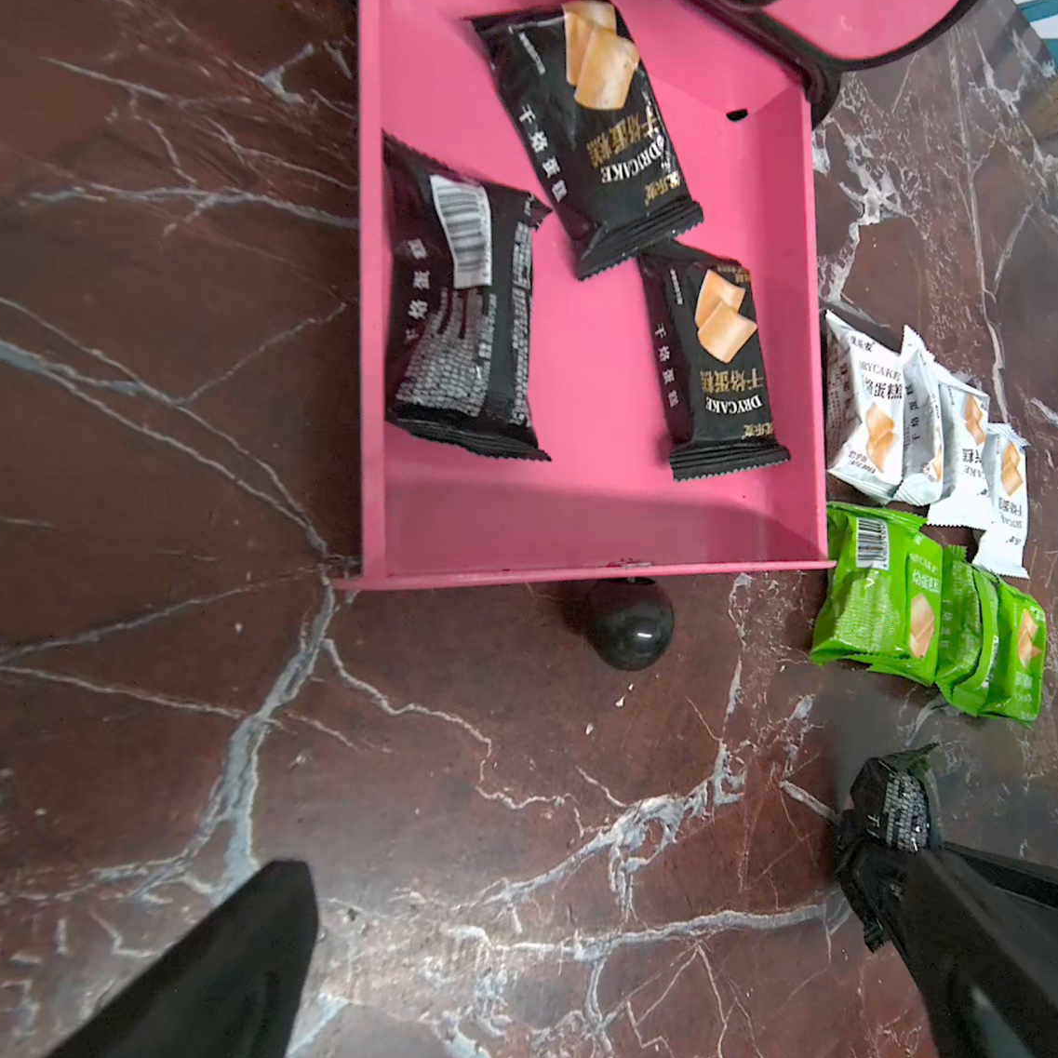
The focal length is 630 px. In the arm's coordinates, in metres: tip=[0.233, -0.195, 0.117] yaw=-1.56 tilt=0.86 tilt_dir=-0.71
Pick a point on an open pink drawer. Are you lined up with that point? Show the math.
Open pink drawer: at (588, 514)
Spot straight below the gripper: (385, 761)
Gap right in the image ≈ 0.062 m
Gap up in the image ≈ 0.070 m
Image right, in the arm's axes = (cos(yaw), sin(yaw)) = (cos(-1.56), sin(-1.56)) = (0.011, -1.000)
Image up, in the arm's axes = (-sin(yaw), cos(yaw)) = (1.000, 0.011)
Move = gap right × image right + gap up × image up = 0.062 × (0.011, -1.000) + 0.070 × (1.000, 0.011) = (0.071, -0.061) m
New position = tip + move = (0.233, -0.195) + (0.071, -0.061) = (0.304, -0.256) m
Distance to move = √(0.071² + (-0.061)²) = 0.094 m
Lined up (within 0.02 m)? 0.094 ≥ 0.02, so no
